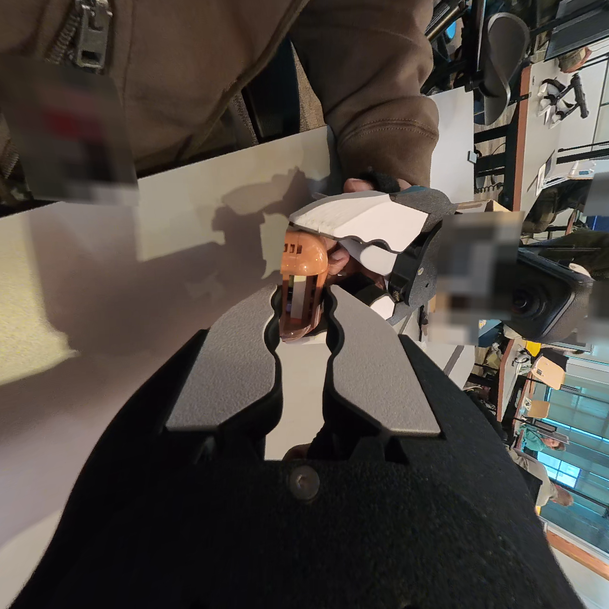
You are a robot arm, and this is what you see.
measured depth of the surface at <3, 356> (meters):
0.14
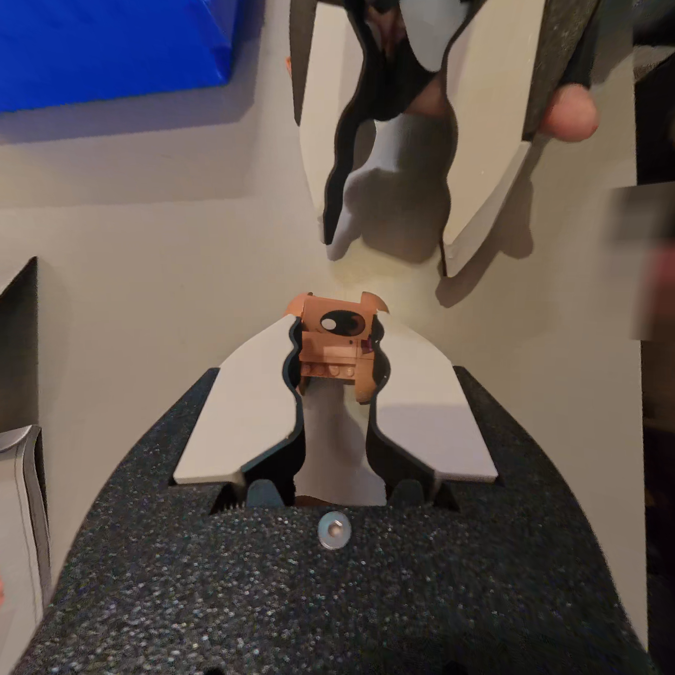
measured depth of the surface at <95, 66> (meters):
0.20
